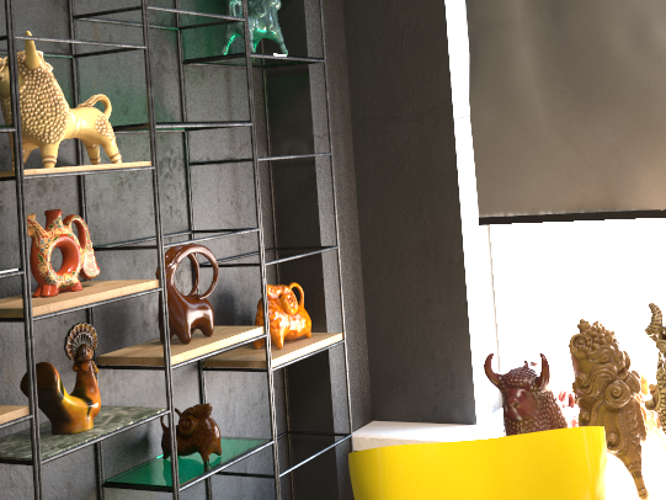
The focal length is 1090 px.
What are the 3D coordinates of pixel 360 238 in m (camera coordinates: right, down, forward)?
(0.11, -0.05, 4.29)

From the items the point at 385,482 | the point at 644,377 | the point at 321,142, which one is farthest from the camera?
the point at 321,142

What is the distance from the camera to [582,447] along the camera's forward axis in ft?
8.89

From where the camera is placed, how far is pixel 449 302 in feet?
13.6

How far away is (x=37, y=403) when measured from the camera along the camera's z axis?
8.88 ft

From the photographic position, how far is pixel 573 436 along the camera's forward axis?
8.90 ft

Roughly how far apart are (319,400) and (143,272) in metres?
0.97

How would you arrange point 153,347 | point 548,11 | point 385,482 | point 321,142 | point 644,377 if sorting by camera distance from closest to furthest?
point 385,482 → point 153,347 → point 644,377 → point 548,11 → point 321,142

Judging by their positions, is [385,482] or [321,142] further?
[321,142]

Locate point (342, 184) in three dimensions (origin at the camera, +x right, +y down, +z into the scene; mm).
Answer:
(38, -252, 4183)

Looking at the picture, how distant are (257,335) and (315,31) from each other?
1199 millimetres

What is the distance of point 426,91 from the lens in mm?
4079

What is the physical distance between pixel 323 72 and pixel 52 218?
4.78ft

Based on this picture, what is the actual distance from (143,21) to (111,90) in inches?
14.0

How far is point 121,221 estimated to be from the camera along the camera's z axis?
11.1ft

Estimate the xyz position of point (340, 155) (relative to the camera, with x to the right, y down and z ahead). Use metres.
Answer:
(0.03, -0.36, 4.17)

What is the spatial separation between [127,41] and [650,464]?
2.14m

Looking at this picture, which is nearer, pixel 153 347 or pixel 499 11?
pixel 153 347

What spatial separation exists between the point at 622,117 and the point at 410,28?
35.3 inches

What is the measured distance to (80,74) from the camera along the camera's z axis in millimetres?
3215

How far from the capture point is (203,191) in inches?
147

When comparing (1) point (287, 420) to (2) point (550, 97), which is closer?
(2) point (550, 97)

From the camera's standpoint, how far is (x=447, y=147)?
4.06m
